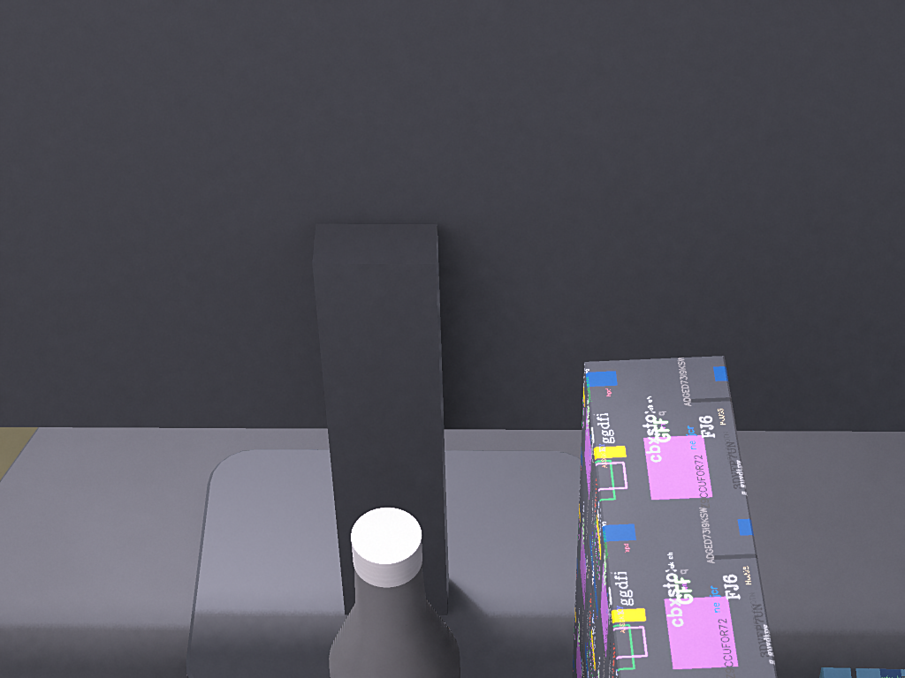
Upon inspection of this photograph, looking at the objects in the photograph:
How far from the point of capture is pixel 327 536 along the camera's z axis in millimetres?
1233

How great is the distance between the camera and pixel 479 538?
1.23 meters

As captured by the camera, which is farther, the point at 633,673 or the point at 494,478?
the point at 494,478

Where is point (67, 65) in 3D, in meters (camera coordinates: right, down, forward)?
(-0.163, -0.116, 0.949)

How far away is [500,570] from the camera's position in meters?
1.22

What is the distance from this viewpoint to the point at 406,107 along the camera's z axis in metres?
0.96

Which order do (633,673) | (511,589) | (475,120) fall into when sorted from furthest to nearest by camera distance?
(511,589) → (475,120) → (633,673)

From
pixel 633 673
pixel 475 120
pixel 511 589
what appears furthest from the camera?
pixel 511 589

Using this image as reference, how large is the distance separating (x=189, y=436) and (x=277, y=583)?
0.414 feet

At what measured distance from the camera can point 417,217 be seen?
1.01m

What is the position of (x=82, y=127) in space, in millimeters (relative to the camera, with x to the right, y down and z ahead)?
(-161, -92, 975)

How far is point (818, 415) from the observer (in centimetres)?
110.8

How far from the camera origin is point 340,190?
3.281 ft

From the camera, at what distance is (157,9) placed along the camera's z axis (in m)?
0.93

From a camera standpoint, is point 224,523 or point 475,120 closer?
point 475,120

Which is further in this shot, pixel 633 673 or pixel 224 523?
pixel 224 523

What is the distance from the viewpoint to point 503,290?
1.05 m

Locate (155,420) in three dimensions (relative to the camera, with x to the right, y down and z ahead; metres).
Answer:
(-0.149, 0.041, 1.122)

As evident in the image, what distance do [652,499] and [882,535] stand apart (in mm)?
405

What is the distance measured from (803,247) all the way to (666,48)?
137 mm

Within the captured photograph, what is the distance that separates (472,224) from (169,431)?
349 millimetres

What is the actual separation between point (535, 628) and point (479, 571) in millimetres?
47

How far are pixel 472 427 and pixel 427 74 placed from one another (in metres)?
0.23
